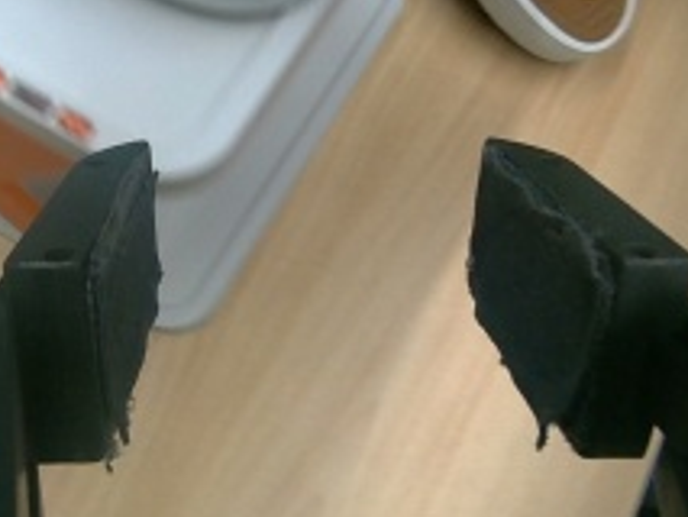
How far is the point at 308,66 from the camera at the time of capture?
372 mm

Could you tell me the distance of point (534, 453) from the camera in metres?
0.34

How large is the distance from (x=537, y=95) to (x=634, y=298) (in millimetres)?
348

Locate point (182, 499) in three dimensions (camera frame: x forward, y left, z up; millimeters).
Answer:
(302, 70, -103)

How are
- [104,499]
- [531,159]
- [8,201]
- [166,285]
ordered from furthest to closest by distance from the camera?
[166,285] → [104,499] → [8,201] → [531,159]

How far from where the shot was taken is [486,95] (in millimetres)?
399

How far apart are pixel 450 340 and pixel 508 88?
151 millimetres

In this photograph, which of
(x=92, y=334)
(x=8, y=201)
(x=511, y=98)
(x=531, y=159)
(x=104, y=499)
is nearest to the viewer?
(x=92, y=334)

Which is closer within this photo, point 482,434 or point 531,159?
point 531,159

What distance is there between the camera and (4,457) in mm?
56

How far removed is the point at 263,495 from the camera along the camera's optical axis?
31.0 cm

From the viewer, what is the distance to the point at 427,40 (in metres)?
0.40

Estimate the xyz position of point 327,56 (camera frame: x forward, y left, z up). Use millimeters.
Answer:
(376, 9, 110)

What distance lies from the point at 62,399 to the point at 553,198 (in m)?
0.07

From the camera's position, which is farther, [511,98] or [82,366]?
[511,98]

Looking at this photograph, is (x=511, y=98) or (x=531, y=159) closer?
(x=531, y=159)

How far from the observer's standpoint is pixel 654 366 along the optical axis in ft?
0.28

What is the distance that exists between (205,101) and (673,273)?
0.12 meters

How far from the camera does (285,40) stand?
18.3 cm

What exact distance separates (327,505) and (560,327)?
24.8 centimetres

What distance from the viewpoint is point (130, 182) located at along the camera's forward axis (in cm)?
9.5

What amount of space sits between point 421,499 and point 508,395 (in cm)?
6.5

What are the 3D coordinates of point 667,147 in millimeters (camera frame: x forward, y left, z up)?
(411, -180, 63)
